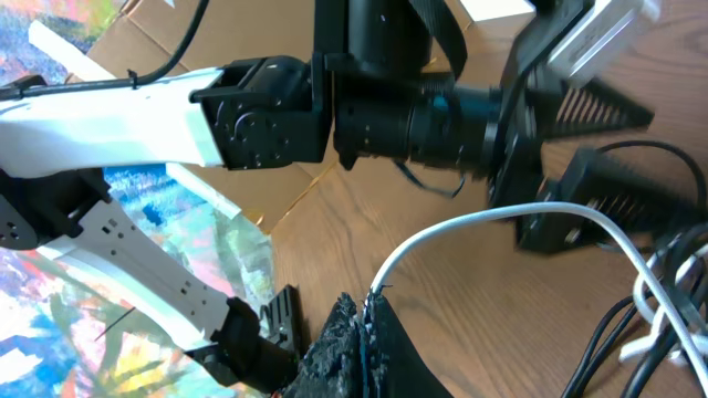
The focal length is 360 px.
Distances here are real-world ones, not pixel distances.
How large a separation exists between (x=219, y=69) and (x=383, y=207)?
0.45m

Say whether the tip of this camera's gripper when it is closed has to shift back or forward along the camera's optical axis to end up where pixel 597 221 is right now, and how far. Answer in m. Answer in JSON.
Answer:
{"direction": "forward", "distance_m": 0.077}

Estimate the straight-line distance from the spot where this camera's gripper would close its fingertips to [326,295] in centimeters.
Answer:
53.1

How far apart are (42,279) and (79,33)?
0.66m

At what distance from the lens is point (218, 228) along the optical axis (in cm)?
100.0

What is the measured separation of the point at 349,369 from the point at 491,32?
0.91m

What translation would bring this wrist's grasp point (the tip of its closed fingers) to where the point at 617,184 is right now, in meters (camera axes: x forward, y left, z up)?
(0.070, -0.124, 0.041)

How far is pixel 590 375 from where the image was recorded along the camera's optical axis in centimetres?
27.1

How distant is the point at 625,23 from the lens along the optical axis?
6.07 inches

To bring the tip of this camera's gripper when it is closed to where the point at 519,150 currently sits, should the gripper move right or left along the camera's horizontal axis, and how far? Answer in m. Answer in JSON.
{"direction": "right", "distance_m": 0.087}

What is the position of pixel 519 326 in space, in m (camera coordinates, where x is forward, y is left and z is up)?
(0.337, -0.159, -0.123)

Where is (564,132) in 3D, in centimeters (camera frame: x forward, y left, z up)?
(26.1, -15.7, 4.7)

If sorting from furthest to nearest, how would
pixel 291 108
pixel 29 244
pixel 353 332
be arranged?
1. pixel 29 244
2. pixel 291 108
3. pixel 353 332

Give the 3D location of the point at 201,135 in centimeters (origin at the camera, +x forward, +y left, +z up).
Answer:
(22.6, 9.4, 3.9)

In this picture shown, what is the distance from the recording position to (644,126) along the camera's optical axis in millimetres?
242

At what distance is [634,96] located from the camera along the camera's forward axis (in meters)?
0.41

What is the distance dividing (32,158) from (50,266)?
94.5cm

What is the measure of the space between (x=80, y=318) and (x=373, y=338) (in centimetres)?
128.7

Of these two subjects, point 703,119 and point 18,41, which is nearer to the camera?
point 703,119

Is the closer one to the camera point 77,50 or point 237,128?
point 237,128

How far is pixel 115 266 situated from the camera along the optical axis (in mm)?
346

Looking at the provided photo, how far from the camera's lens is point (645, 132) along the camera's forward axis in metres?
0.37

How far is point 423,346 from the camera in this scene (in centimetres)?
40.1

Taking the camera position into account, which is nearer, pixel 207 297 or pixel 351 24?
pixel 351 24

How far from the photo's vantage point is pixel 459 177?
21.78 inches

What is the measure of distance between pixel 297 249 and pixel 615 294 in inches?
24.64

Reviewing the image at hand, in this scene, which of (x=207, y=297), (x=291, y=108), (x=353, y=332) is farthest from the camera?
(x=207, y=297)
